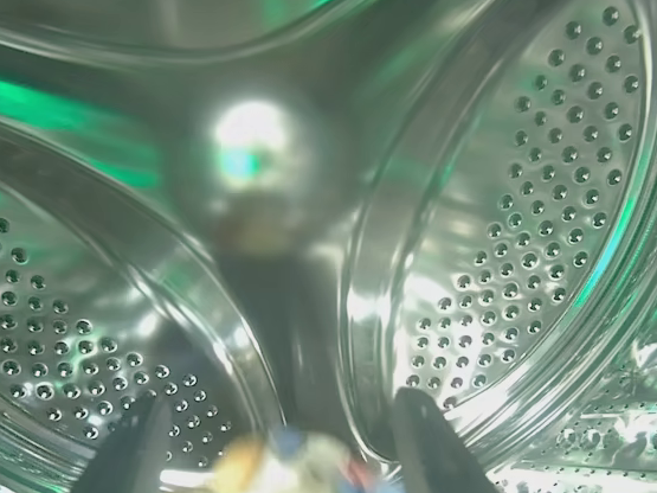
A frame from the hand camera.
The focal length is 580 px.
* **the spot at (268,141) distance from viewpoint:** 33 centimetres
* **the spot at (618,27) depth estimate:** 33 centimetres
* **the spot at (120,236) depth (from camera):** 33 centimetres
* **3D distance between the spot at (548,367) and the spot at (211,145):** 25 centimetres
* **estimated 3D distance, the spot at (89,190) to the spot at (120,236):** 3 centimetres
* **the spot at (211,145) distance from viewpoint:** 33 centimetres
* **the spot at (548,367) depth from viewpoint:** 37 centimetres
